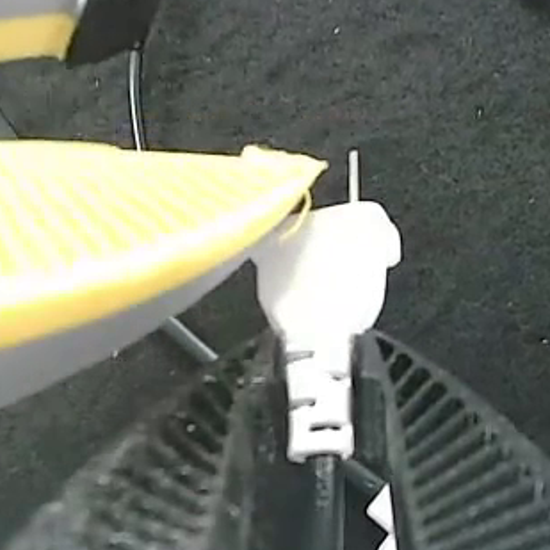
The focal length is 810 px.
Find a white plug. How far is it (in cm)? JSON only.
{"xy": [321, 287], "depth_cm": 12.5}
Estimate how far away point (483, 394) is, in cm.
19.6
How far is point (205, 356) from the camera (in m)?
0.193
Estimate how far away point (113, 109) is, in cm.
20.9
